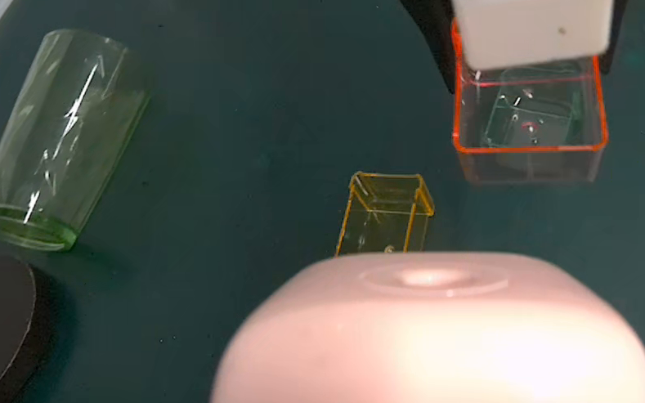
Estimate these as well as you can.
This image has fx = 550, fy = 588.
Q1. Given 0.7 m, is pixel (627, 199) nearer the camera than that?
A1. Yep.

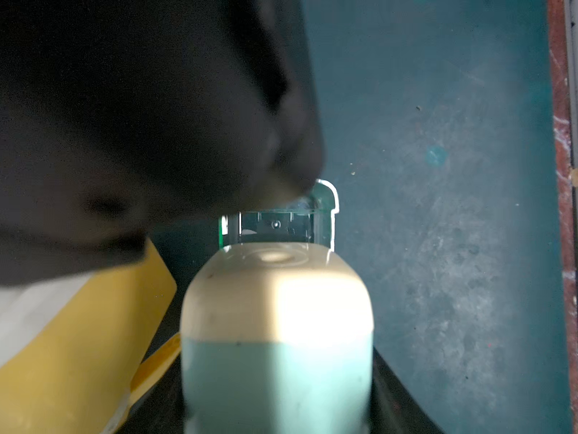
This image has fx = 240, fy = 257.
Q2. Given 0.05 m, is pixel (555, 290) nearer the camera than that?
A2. Nope.

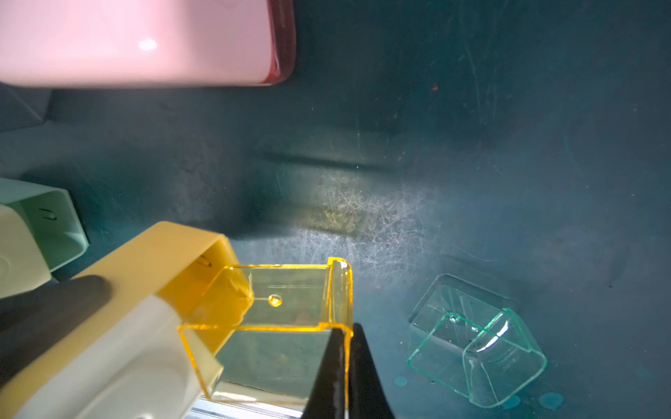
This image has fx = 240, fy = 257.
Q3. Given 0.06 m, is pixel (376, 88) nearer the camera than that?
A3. Nope.

